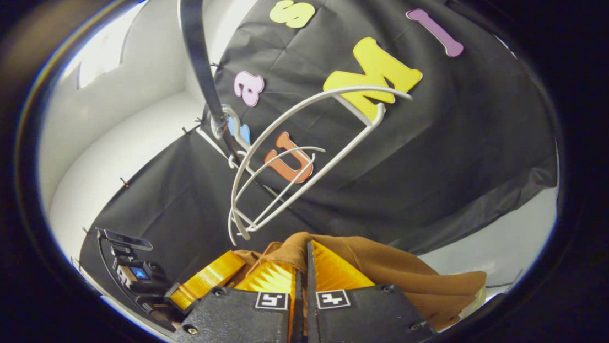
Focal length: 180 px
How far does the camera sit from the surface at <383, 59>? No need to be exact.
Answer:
Roughly 506 mm
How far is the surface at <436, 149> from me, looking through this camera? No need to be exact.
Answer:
Roughly 611 mm
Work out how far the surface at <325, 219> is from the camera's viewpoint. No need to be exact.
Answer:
Roughly 1080 mm
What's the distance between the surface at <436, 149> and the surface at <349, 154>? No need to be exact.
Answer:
Roughly 413 mm
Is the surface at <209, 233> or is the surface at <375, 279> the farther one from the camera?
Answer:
The surface at <209, 233>
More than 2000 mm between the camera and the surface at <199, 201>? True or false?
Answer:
False
